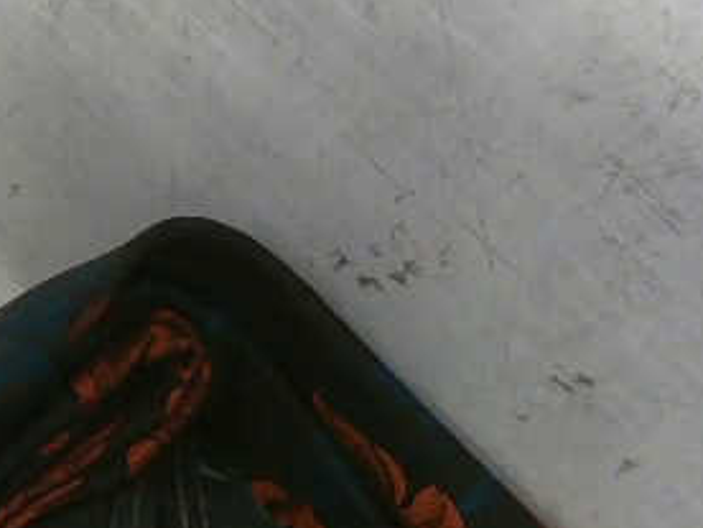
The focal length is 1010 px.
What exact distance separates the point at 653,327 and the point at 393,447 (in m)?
0.04

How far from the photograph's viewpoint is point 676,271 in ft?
0.37

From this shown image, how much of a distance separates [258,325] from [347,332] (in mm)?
11

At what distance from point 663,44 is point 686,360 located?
3.5cm

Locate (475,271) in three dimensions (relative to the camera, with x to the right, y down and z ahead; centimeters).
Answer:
(1.4, 0.1, 12.1)

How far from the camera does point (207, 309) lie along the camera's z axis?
0.421ft

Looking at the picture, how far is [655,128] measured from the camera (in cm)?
10.6

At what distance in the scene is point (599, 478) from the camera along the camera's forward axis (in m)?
0.13

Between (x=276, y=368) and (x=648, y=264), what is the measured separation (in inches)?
1.83

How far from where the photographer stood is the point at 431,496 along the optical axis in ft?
0.43

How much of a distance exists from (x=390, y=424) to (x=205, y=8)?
5.6 cm

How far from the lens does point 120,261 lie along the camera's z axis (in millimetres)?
122

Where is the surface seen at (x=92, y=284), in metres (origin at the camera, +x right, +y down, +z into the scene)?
(-0.031, 0.002, 0.117)

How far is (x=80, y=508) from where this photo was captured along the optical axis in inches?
3.94

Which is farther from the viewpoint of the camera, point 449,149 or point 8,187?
point 8,187

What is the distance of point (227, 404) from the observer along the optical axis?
0.430 feet

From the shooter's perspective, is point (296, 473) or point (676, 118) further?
point (296, 473)

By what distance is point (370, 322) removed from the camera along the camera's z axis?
0.13 meters

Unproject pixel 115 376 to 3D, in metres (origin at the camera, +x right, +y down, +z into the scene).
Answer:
(-0.028, 0.013, 0.116)

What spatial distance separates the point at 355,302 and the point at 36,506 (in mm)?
47
